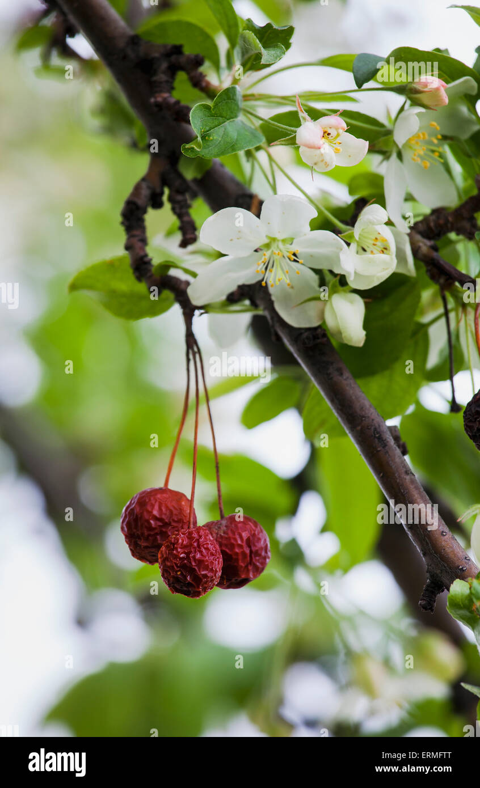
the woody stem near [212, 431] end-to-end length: 3.9 cm.
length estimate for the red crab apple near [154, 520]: 1.7 cm.
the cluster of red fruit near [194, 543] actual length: 3.2 cm.
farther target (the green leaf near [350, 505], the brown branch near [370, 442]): The green leaf.
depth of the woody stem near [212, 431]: 22.3 cm.
